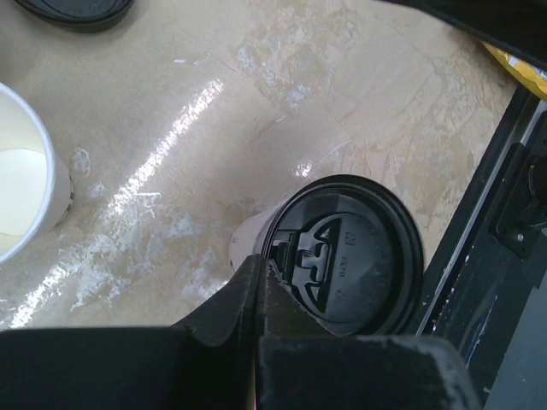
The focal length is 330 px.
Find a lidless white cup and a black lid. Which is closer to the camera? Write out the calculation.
Lidless white cup: pixel (23, 131), depth ≈ 19.3 cm
Black lid: pixel (343, 243), depth ≈ 17.0 cm
Comparison: 17.0 < 19.3
Closer to the camera: black lid
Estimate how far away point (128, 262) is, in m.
0.257
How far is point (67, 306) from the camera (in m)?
0.241
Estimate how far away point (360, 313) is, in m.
0.170
